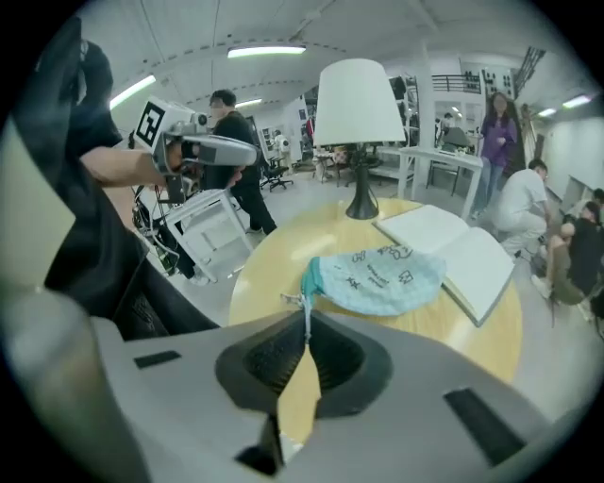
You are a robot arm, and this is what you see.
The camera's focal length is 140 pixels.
Is the surface at x=229, y=168 at less than 30 centimetres from the camera? Return a boolean.
Answer: True
What's the depth of the surface at x=287, y=109 in this frame?
Answer: 444 centimetres.
What's the camera depth reading for the surface at x=289, y=183?
Answer: 374 centimetres.
Need depth of the surface at x=392, y=226 from the camera.
Answer: 32 centimetres.
how far away is the surface at x=416, y=209 from the surface at x=289, y=183
Answer: 380 centimetres.
